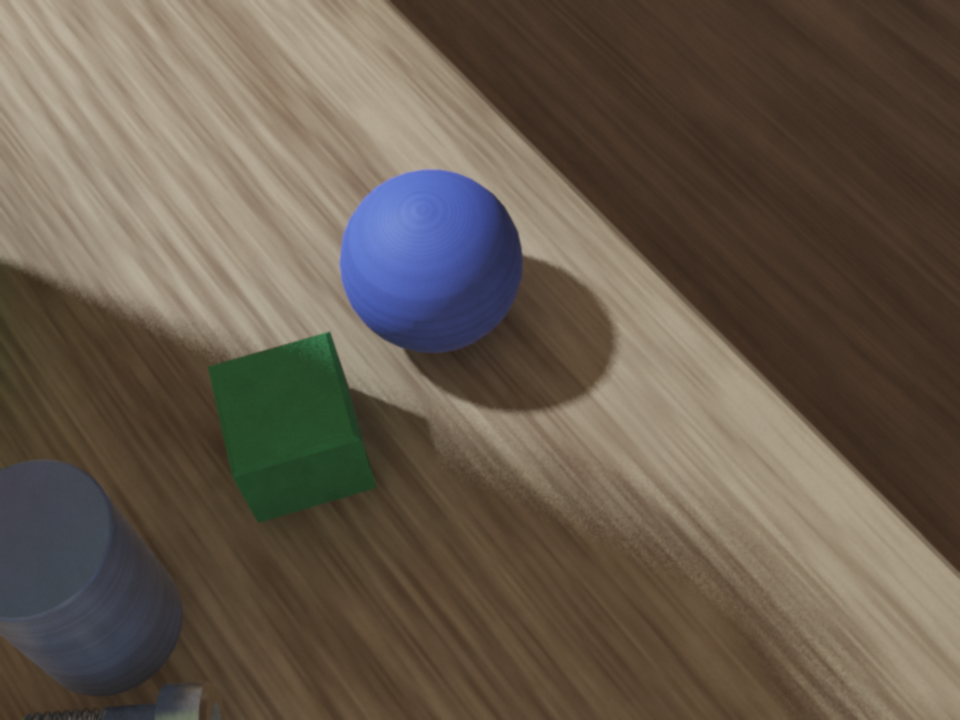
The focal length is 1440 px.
1. When you look at this photo, can you tell me which of the two, the ball @ <431, 261> or point <510, 19>, is positioned farther away from the camera that took it?
A: point <510, 19>
B: the ball @ <431, 261>
A
2. Which of point <167, 94> and the cube @ <291, 427> is at the greater distance from the camera?
A: point <167, 94>
B: the cube @ <291, 427>
A
3. How far does the cube @ <291, 427> sit from the ball @ <431, 261>?
A: 1.9 centimetres
B: 6.7 centimetres
C: 4.4 centimetres
D: 2.9 centimetres
C
4. camera to point <246, 505> distance pls
A: 47.3 centimetres
B: 71.9 centimetres
C: 31.1 centimetres
D: 109.3 centimetres
C
5. Distance of the cylinder @ <80, 582> from the lens?
A: 25.2 centimetres
B: 38.9 centimetres
A
6. Depth estimate for point <137, 589>, please.
A: 17.1 centimetres
B: 10.8 centimetres
C: 27.1 centimetres
C
